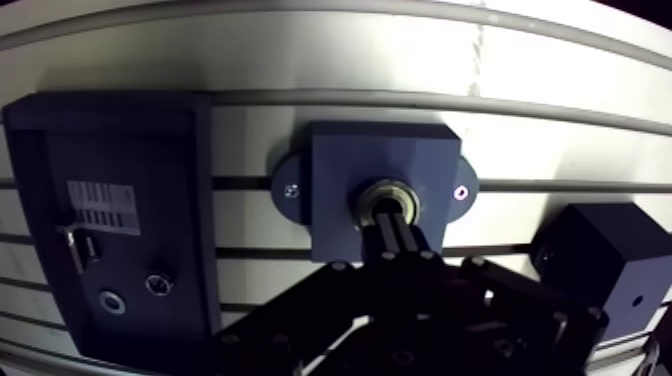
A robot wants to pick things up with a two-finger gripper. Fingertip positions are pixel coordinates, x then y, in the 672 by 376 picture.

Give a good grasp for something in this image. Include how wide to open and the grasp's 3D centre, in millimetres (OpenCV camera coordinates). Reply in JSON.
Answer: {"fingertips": [[136, 262], [188, 286]], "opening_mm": 39, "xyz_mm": [-106, 55, 237]}

